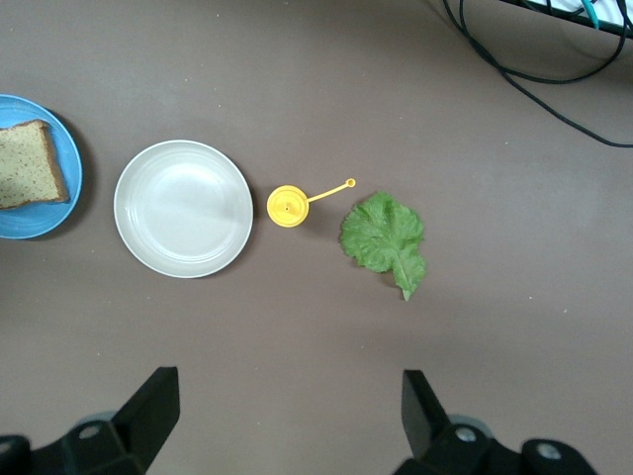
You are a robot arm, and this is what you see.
- What's the camera's distance to the lettuce, in centimeters?
- approximately 57.8 cm
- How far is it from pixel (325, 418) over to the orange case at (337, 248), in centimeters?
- not in the image
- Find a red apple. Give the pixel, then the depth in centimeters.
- can't see any red apple
